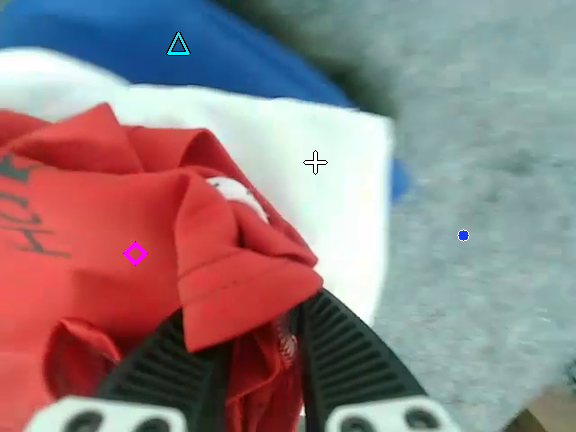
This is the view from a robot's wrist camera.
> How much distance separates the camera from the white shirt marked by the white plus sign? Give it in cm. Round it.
13
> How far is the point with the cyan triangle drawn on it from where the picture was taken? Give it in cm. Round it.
15
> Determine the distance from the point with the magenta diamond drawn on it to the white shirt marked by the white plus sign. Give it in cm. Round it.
6
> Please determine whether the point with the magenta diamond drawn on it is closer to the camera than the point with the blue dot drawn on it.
Yes
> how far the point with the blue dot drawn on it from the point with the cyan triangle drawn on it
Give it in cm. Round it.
16
